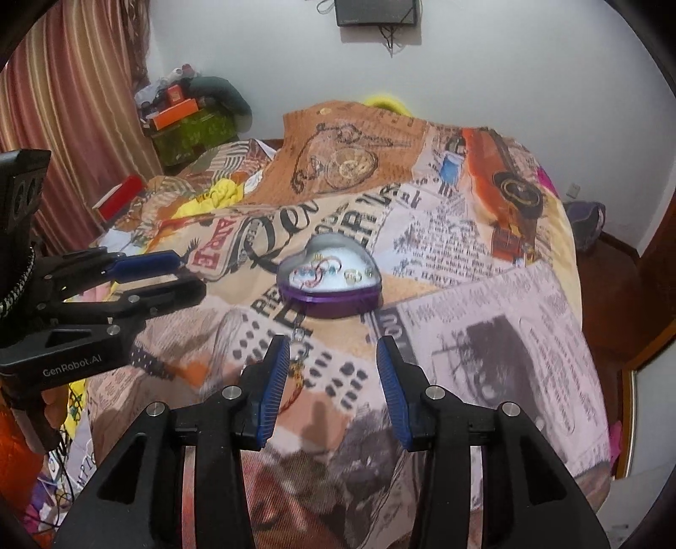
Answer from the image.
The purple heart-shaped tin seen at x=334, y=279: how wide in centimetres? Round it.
10cm.

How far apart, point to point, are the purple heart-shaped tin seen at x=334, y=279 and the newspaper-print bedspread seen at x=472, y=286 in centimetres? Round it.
15cm.

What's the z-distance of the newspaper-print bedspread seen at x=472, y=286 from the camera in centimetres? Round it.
26cm.

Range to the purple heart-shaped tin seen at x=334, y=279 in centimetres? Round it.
26cm.

